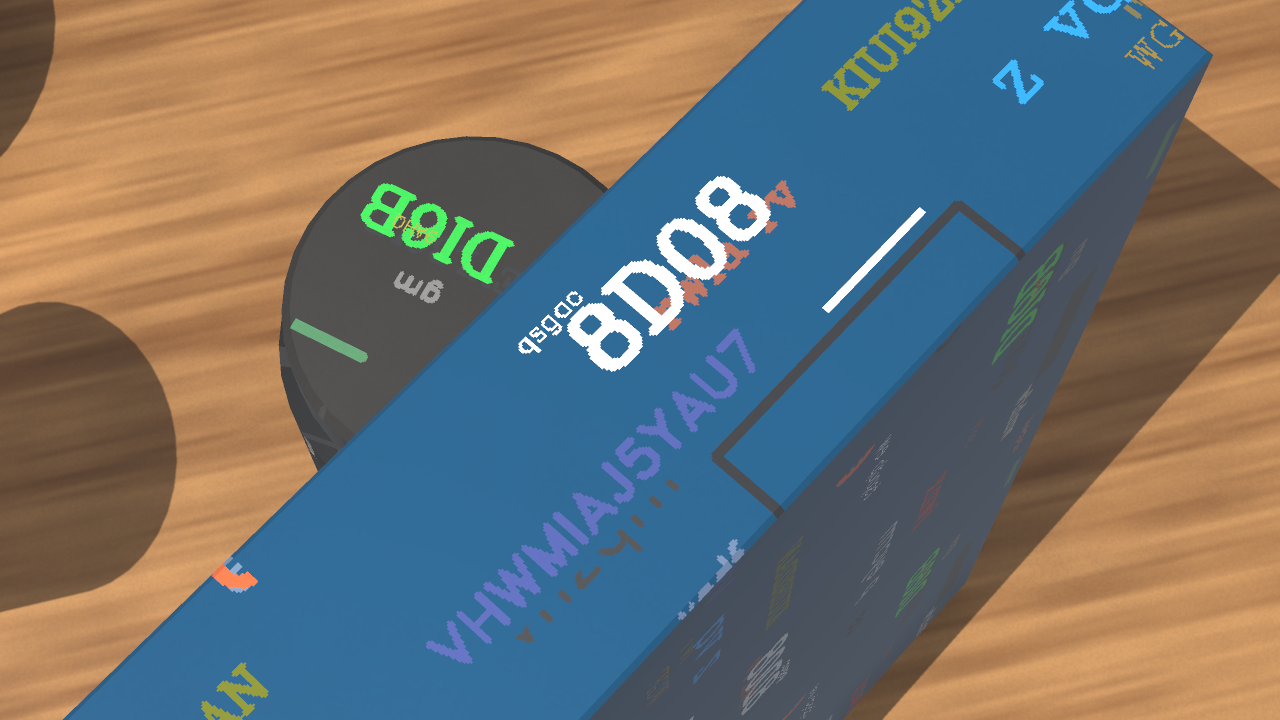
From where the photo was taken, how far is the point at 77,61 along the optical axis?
2.035ft

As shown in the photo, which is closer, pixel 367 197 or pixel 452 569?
pixel 452 569

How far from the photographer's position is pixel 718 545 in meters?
0.284

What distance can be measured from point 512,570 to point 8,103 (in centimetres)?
38.2

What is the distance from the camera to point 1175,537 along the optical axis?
566 millimetres

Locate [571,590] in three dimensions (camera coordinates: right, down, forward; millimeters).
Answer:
(-9, 30, 282)

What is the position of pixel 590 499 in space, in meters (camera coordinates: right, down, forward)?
(-0.006, 0.018, 0.287)

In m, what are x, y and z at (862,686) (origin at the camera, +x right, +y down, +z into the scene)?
(0.054, 0.079, 0.530)

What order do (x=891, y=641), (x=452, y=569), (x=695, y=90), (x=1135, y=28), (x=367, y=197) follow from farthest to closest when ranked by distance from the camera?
(x=695, y=90) → (x=891, y=641) → (x=367, y=197) → (x=1135, y=28) → (x=452, y=569)

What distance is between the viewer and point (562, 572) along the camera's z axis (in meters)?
0.283

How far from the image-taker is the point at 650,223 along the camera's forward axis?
11.88 inches

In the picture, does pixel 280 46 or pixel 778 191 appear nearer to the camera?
pixel 778 191

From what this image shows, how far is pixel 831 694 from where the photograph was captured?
0.486m

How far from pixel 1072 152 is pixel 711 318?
56 millimetres

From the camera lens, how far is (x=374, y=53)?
24.43 inches

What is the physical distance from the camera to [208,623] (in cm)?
28.1

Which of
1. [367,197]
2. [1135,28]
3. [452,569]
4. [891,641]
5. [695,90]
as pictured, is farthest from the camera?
[695,90]

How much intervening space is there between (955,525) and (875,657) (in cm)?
6.4

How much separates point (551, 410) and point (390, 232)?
0.597 ft

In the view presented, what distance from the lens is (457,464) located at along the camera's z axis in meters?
0.289

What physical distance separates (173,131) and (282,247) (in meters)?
0.048
